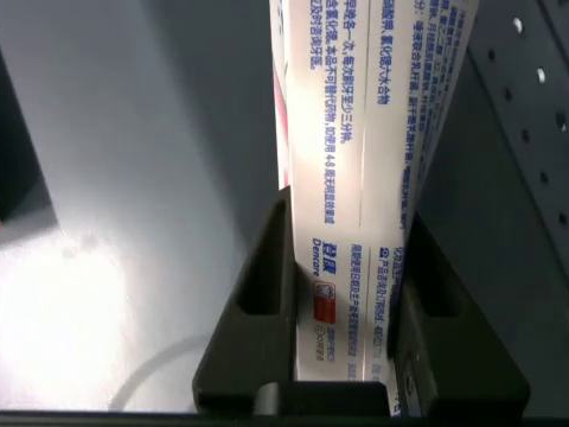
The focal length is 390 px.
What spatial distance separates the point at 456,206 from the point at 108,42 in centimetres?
19.9

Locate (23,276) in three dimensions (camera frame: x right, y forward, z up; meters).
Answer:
(-0.116, 0.179, -0.028)

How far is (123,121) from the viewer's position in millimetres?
191

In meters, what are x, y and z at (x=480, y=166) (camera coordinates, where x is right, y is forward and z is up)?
(0.108, 0.207, 0.026)

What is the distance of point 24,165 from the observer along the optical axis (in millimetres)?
183

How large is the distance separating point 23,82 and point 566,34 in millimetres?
242

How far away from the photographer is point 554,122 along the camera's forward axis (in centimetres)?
17.5

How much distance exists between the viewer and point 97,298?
0.182 meters

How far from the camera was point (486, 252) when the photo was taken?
20.5 cm

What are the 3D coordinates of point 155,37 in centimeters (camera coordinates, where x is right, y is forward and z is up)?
(-6.4, 19.7, 8.9)

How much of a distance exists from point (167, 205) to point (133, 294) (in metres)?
0.044

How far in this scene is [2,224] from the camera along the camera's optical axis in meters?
0.179

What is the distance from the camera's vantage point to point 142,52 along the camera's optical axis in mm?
196

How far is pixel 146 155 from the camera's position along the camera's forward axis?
191 millimetres

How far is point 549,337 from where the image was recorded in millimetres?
203

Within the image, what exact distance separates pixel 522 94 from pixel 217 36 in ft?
0.514

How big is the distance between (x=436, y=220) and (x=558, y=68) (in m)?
0.089

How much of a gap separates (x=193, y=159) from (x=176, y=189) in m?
0.017
